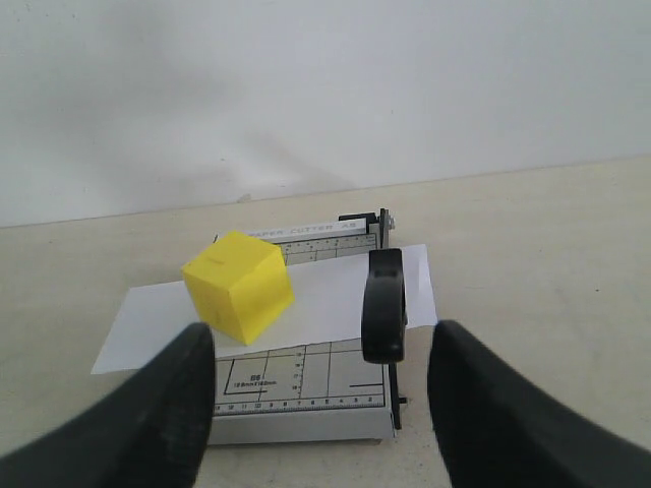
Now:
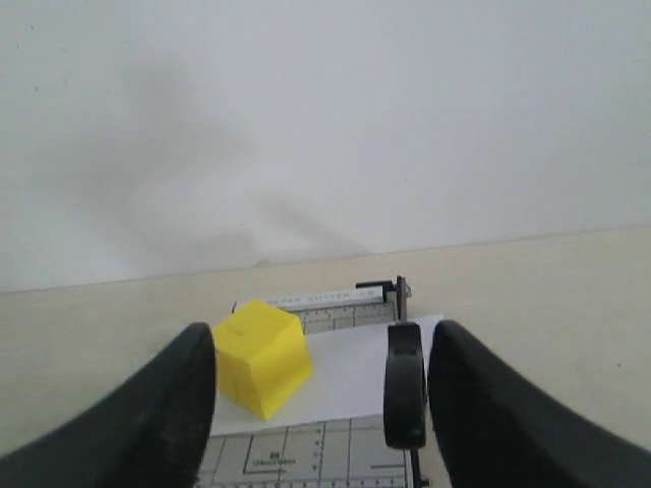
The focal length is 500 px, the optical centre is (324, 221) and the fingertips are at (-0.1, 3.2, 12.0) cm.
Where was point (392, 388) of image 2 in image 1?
[370, 308]
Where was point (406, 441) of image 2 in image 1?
[384, 356]
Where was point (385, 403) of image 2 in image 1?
[363, 321]
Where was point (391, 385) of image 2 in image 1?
[369, 305]
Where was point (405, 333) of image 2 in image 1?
[386, 256]
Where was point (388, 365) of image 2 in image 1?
[367, 286]
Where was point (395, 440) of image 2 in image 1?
[373, 355]
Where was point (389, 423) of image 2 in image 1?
[366, 339]
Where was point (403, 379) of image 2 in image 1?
[382, 299]
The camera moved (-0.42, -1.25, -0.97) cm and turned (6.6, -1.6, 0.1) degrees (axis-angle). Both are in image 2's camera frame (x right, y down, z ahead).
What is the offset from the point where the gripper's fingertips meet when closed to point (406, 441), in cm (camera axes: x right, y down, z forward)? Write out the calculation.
Same point in image 1: (384, 356)
Lens distortion: small
With the camera's turn undone = (384, 356) rotated by (-6.6, 1.6, -0.1) degrees = (401, 421)
Disparity in y = 421 - 441 = -20 px
Pixels from centre = 421 - 221 = 200 px
Depth = (focal length * move down - pixels from centre * move ahead) / disparity = (500 * (-1.25) - 200 * (-0.97)) / (-20) = (-625 - (-194)) / (-20) = -431 / (-20) = 21.6 cm
Right of the camera = (x - centre x) * depth / focal length = (406 - 324) * 21.6 / 500 = 3.5 cm
Down from the camera = (y - centre y) * depth / focal length = (441 - 221) * 21.6 / 500 = 9.5 cm
From the fingertips = (right, down, depth) - fingertips = (3.5, 9.5, 21.6) - (-0.1, 3.2, 12.0) = (3.6, 6.3, 9.6) cm
Between the fingers? no
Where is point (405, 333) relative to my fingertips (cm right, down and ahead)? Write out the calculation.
Same point in image 1: (386, 256)
Lens distortion: small
With the camera's turn undone = (386, 256) rotated by (-6.6, 1.6, -0.1) degrees = (401, 315)
Disparity in y = 315 - 333 = -18 px
Pixels from centre = 315 - 221 = 94 px
Depth = (focal length * move down - pixels from centre * move ahead) / disparity = (500 * (-1.25) - 94 * (-0.97)) / (-18) = (-625 - (-91.18)) / (-18) = -533.82 / (-18) = 29.7 cm
Right of the camera = (x - centre x) * depth / focal length = (405 - 324) * 29.7 / 500 = 4.8 cm
Down from the camera = (y - centre y) * depth / focal length = (333 - 221) * 29.7 / 500 = 6.7 cm
From the fingertips = (right, down, depth) - fingertips = (4.8, 6.7, 29.7) - (-0.1, 3.2, 12.0) = (4.9, 3.5, 17.7) cm
Between the fingers? no
